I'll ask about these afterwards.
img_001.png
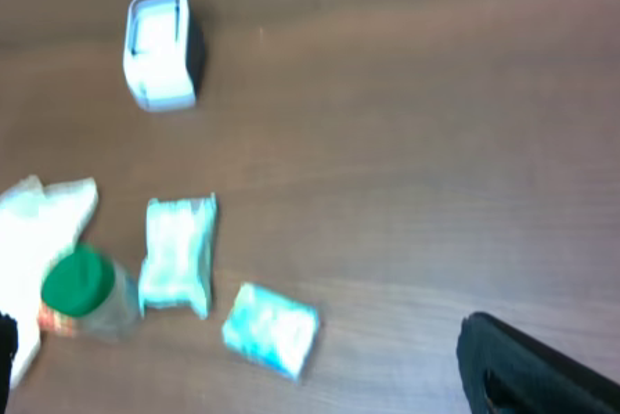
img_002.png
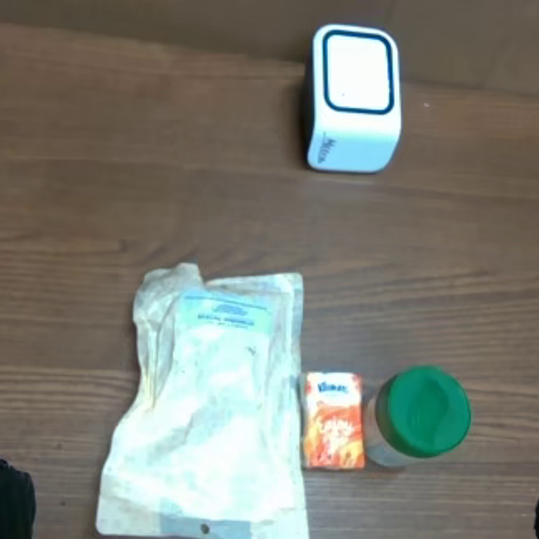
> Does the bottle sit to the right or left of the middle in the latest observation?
Right.
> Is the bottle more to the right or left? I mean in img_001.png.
Left.
